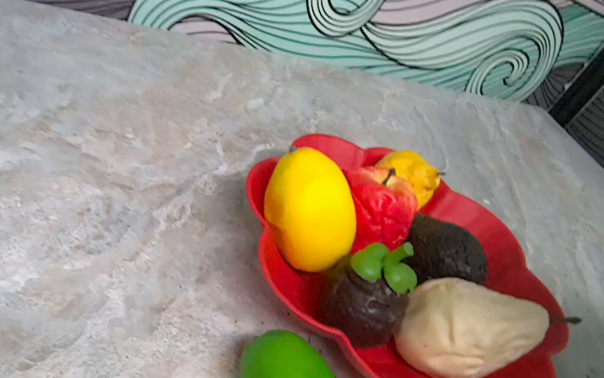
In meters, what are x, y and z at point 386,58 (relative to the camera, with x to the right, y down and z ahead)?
(0.115, -0.171, 0.777)

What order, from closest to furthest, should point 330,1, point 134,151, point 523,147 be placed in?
point 134,151, point 330,1, point 523,147

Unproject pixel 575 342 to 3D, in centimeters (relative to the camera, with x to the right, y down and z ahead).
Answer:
(24.3, 13.5, 46.5)

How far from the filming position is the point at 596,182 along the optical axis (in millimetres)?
773

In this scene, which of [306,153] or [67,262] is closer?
[67,262]

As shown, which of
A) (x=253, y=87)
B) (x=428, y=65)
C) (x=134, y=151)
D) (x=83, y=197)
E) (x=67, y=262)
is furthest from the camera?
(x=428, y=65)

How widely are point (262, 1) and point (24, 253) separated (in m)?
0.472

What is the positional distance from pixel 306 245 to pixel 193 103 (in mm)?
233

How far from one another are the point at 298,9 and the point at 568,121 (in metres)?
0.551

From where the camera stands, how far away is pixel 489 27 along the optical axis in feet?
2.680

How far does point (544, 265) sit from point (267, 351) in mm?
392

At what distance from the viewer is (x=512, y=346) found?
32.1cm

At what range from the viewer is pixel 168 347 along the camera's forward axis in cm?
27.6

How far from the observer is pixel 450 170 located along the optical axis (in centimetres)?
61.8

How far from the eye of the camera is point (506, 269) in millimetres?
425

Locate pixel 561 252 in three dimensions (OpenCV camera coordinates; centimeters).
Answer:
(27.9, 7.3, 58.0)

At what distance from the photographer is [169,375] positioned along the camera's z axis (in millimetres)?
262

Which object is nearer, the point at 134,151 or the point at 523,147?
the point at 134,151

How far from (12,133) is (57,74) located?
0.326 feet

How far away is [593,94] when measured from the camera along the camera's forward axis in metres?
0.933

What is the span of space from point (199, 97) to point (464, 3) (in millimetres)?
447

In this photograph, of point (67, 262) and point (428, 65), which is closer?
point (67, 262)

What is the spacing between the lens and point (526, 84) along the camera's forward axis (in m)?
0.913
